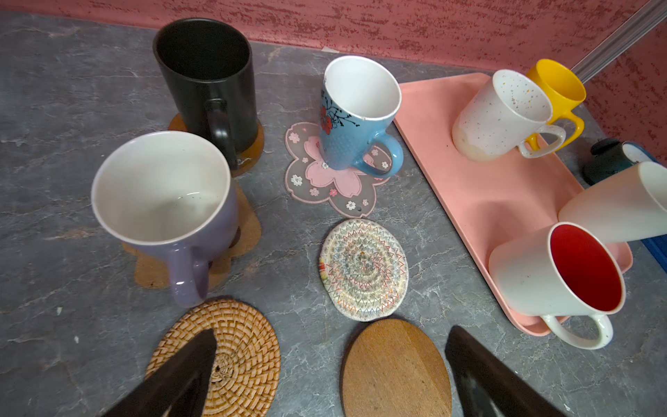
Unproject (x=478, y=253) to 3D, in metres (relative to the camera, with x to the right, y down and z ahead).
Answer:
(0.193, 0.057, 0.308)

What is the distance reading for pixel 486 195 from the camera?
1.157ft

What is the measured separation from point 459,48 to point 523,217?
0.347 metres

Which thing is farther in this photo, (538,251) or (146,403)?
(538,251)

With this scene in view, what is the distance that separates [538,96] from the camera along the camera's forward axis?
0.327 metres

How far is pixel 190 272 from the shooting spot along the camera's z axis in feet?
0.530

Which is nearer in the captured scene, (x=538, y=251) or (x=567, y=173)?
(x=538, y=251)

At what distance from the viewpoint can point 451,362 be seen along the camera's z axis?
0.092 m

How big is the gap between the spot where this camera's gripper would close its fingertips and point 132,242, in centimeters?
14.0

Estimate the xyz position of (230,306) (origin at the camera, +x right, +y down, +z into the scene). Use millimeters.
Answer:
(-95, 88, 222)

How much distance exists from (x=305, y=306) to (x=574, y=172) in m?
0.525

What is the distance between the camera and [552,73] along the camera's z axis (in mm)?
365

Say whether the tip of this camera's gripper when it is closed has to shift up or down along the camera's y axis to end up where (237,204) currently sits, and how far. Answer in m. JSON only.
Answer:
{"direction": "up", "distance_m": 0.052}

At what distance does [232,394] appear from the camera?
0.197m

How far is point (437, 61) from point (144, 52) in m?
0.528

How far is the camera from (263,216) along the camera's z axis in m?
0.270

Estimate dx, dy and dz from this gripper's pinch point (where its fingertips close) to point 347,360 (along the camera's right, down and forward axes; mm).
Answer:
(16, 84, 126)

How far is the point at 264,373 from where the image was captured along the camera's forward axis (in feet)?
0.680

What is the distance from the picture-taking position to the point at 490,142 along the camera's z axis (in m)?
0.328

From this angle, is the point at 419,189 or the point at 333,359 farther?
the point at 419,189

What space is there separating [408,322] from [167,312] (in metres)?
0.233

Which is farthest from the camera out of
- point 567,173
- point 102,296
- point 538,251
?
point 567,173

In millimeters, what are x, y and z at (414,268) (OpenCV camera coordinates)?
(100, 70, 283)

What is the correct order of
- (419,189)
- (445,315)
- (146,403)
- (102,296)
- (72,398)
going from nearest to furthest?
(146,403) → (72,398) → (102,296) → (445,315) → (419,189)

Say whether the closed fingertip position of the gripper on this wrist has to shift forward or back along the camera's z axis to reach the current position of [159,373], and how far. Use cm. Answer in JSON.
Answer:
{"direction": "back", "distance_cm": 2.4}

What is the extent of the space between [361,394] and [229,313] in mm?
138

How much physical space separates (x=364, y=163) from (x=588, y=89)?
27.18 inches
